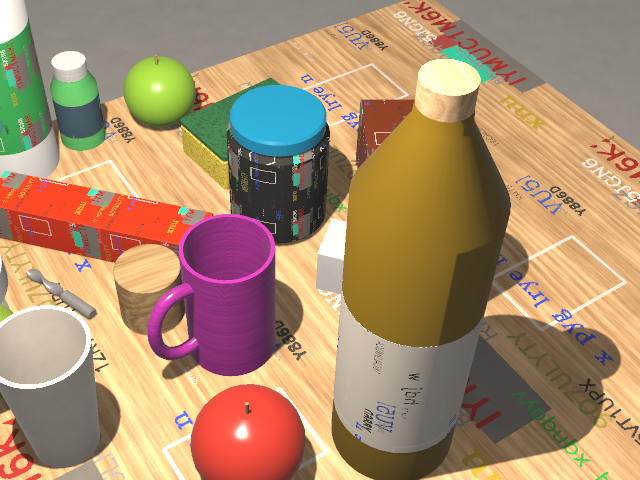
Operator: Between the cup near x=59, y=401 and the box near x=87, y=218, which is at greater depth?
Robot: the box
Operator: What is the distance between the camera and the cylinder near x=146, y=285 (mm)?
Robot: Roughly 679 mm from the viewpoint.
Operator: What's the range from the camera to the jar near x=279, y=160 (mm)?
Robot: 714 mm from the camera.
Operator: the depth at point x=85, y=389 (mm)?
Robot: That's 579 mm.
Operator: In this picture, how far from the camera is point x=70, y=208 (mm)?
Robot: It's about 750 mm away.
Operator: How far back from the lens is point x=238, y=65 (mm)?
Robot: 967 mm from the camera.
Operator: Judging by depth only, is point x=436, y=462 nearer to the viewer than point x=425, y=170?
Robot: No.
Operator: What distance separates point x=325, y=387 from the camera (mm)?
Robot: Close to 683 mm.
